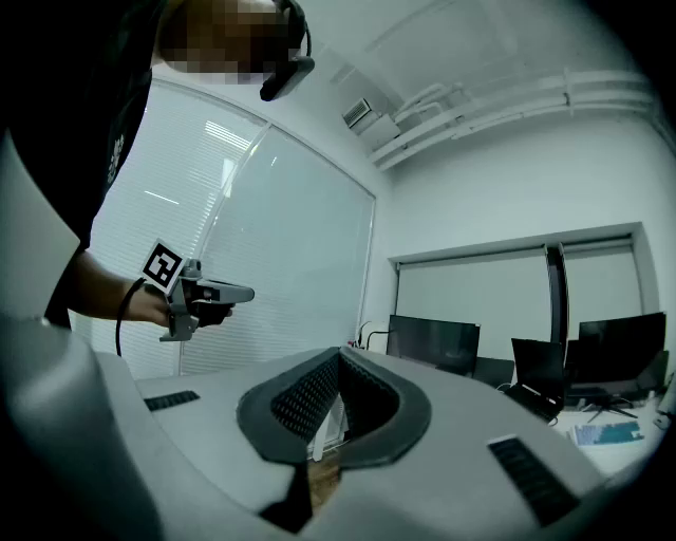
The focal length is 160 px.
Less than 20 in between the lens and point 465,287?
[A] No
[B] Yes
A

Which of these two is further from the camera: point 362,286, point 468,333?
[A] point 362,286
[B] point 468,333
A

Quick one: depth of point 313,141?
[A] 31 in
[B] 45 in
B

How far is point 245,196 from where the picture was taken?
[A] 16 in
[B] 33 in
B

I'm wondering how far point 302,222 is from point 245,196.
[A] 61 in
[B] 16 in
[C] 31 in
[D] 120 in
B

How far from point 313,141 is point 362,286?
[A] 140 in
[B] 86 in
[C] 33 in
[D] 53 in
D

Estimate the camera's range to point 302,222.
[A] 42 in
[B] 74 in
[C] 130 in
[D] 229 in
A

